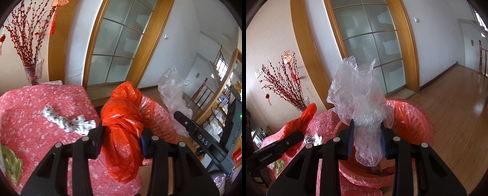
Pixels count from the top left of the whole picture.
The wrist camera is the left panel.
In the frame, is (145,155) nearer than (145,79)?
Yes

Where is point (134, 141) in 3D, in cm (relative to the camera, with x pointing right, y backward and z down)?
(1.4, -8.3, 4.1)

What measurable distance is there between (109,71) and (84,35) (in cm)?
87.1

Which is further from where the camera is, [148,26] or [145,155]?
[148,26]

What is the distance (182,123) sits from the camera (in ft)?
0.47

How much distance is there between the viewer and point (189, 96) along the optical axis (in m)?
3.17

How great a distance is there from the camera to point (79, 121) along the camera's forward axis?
0.665 feet

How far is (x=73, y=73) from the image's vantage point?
0.80 metres

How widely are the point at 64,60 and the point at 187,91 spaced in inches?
195.42

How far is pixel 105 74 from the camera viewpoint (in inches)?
57.12

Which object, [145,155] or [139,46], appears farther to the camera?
[139,46]

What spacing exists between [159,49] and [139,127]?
1.64 meters

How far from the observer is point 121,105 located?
0.355ft

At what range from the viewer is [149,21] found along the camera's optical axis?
1074mm

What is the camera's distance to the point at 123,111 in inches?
4.02

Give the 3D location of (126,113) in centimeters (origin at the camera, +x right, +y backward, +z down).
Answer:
(0.7, -10.1, 1.7)

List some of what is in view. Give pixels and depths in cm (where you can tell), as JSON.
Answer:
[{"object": "pink floral tablecloth", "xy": [30, 105]}, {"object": "crumpled orange plastic bag", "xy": [123, 125], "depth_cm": 9.2}, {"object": "red bin", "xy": [160, 119], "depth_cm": 37.4}, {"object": "green wrapper", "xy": [10, 165]}, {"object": "glass vase", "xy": [34, 72]}, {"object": "white patterned wrapper", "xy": [68, 122], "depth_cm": 18.7}]

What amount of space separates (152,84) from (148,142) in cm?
220.3
